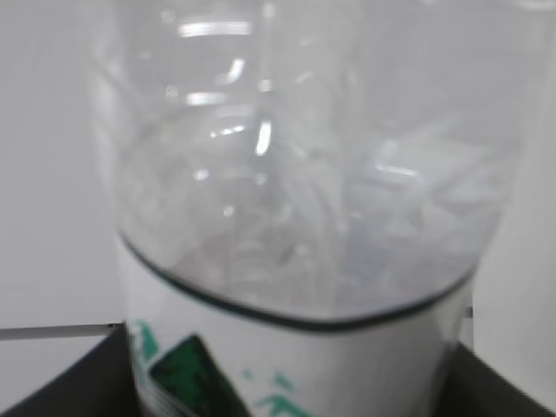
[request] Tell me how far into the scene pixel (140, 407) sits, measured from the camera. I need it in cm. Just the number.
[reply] 8.8
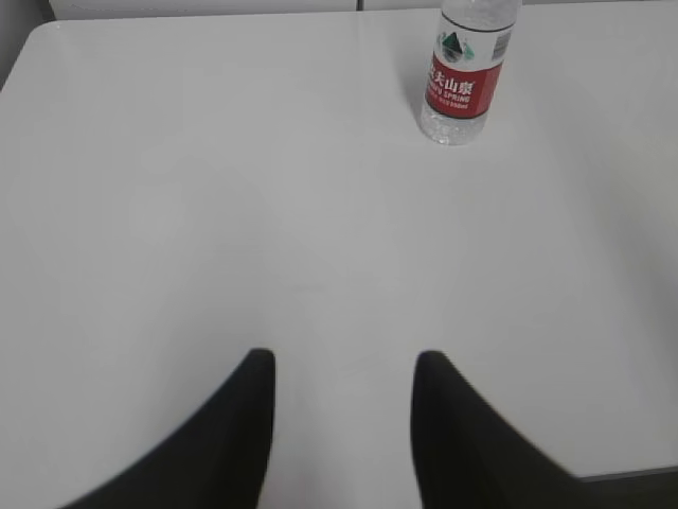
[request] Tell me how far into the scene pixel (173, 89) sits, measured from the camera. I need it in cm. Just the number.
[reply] 55.6
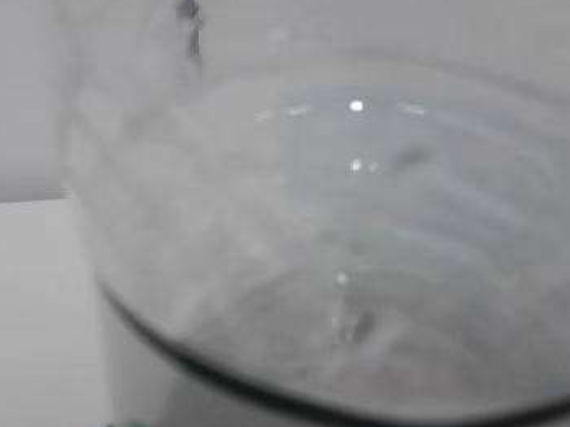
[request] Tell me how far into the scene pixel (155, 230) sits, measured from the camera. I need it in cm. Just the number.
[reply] 30.8
